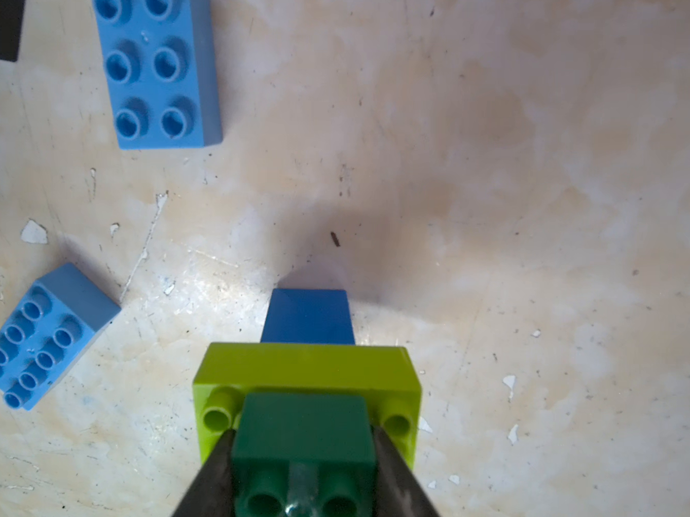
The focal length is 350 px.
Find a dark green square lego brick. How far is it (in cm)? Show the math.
Pixel: (302, 450)
Edges: (234, 481), (374, 481)
Size in pixels = 374 - 234 = 140 px
Real size: about 3.2 cm
Depth = focal length * real size / size in pixels = 350 * 3.2 / 140 = 8.0 cm
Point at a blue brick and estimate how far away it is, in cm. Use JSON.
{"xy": [58, 319], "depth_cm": 14.7}
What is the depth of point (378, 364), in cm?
10.5
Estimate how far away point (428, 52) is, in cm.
11.8
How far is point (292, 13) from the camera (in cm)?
11.9
